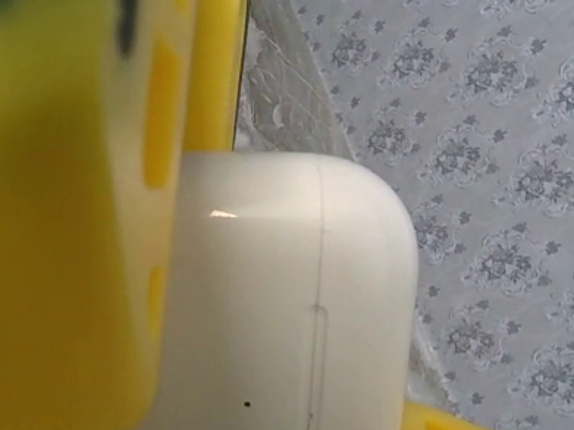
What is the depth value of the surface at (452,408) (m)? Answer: About 0.60 meters.
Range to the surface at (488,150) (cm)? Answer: Somewhere near 58 centimeters.
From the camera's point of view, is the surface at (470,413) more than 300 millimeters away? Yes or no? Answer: Yes
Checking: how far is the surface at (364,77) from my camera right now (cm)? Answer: The depth is 67 centimeters.
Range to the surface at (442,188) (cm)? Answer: It's roughly 62 centimeters from the lens.
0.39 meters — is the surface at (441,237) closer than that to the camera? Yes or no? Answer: No
